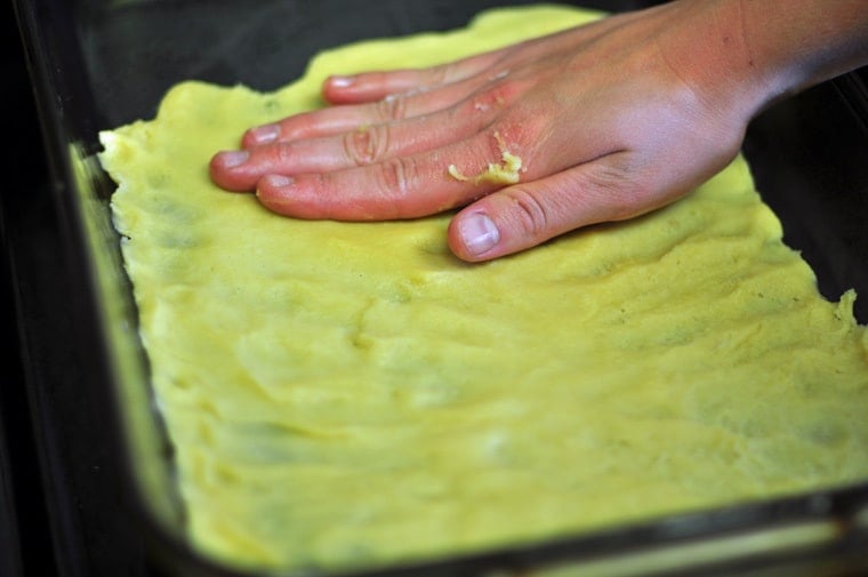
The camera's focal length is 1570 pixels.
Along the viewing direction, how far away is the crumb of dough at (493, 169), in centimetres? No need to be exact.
Approximately 45 cm.
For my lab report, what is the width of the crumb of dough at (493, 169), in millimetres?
I'd estimate 14 mm.
